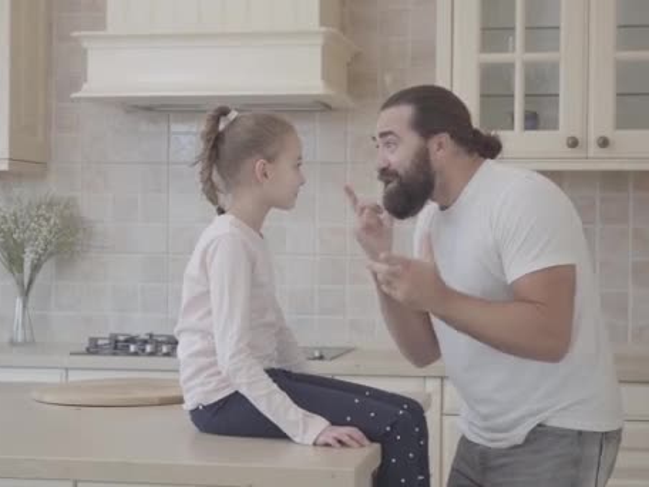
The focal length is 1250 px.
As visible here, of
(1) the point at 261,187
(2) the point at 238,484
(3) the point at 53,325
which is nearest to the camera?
(2) the point at 238,484

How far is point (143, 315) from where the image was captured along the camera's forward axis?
14.1 ft

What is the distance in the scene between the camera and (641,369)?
11.4 feet

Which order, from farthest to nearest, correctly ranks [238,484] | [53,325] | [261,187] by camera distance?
1. [53,325]
2. [261,187]
3. [238,484]

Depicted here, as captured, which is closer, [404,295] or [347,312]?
[404,295]

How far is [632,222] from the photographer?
400 centimetres

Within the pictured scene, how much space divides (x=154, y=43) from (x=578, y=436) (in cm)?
215

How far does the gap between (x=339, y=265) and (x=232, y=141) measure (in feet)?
6.26

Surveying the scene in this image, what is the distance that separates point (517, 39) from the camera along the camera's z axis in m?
3.73

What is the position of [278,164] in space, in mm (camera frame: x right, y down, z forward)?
(-84, -144, 2278)

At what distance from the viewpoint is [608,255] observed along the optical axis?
4014 millimetres

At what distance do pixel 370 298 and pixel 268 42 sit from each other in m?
0.93

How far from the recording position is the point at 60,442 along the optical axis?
2.00 m

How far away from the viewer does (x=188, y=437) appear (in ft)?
6.76

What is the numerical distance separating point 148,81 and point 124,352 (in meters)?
0.83

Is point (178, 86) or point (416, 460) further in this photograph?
point (178, 86)

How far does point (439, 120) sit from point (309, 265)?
194 centimetres

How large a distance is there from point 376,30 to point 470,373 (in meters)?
2.09

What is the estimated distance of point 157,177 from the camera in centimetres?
428

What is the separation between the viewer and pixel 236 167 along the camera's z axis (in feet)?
7.47

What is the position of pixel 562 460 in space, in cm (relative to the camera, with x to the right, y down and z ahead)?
(41, 37, 214)

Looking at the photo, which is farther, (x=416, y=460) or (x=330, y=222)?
(x=330, y=222)

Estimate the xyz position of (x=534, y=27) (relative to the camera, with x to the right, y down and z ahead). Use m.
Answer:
(0.63, -0.65, 3.74)
